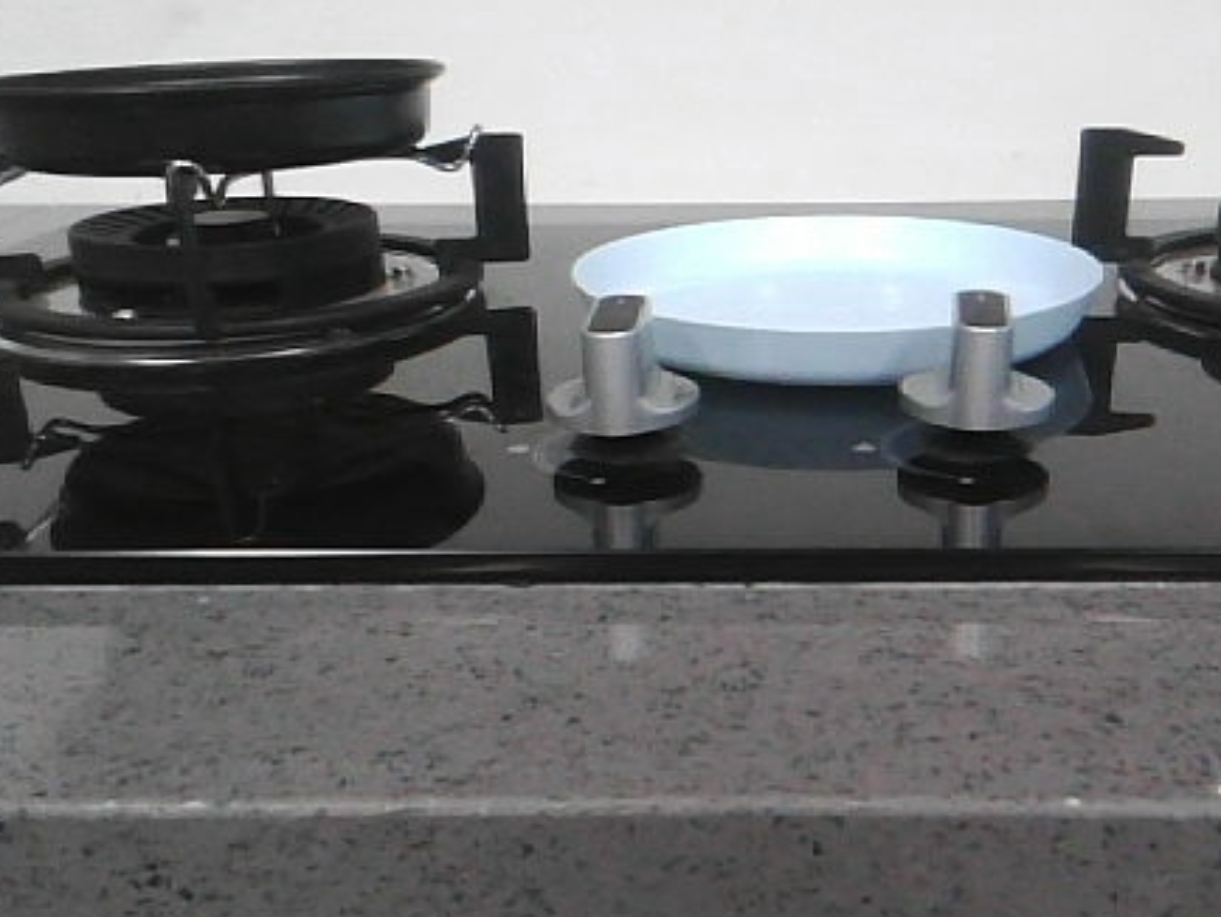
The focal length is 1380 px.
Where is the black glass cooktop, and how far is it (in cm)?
(780, 482), 86.1 cm
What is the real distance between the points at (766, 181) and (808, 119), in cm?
4.1
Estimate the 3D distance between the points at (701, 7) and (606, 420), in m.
0.482
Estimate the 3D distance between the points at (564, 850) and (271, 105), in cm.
31.0
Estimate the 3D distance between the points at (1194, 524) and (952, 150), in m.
0.271
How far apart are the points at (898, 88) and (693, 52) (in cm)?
11.5
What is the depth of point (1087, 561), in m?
0.311
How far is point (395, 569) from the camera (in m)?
0.314
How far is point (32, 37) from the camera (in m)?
0.765
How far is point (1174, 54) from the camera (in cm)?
75.6
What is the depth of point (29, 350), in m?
0.469
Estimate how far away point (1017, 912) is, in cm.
24.0
